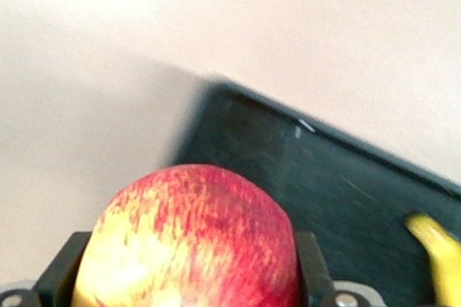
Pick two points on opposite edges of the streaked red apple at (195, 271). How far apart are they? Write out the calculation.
Physical span: about 5.7 cm
Edge pixels: (79, 271), (297, 271)
Span in pixels = 297 - 79 = 218 px
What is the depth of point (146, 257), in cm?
11.3
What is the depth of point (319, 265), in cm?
13.4
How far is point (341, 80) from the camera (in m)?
0.344
